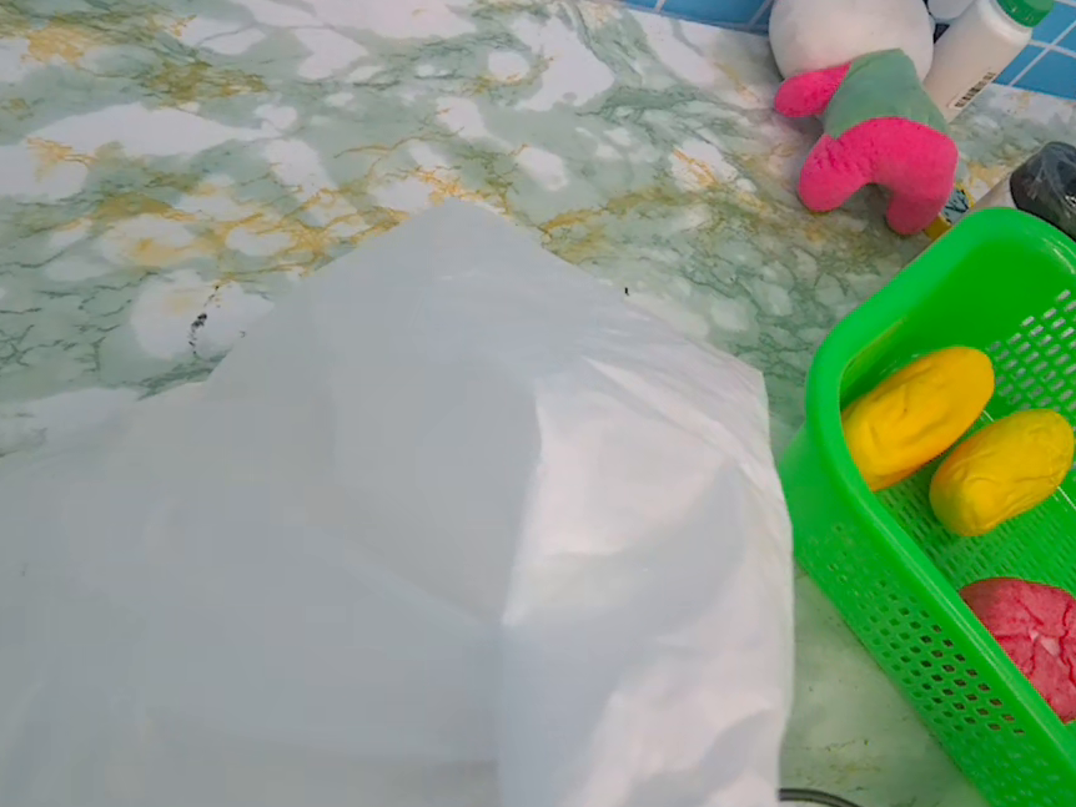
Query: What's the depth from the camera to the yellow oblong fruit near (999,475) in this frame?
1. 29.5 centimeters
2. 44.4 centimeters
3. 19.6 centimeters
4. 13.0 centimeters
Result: 2
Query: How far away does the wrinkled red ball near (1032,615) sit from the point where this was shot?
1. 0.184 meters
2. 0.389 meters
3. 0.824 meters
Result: 2
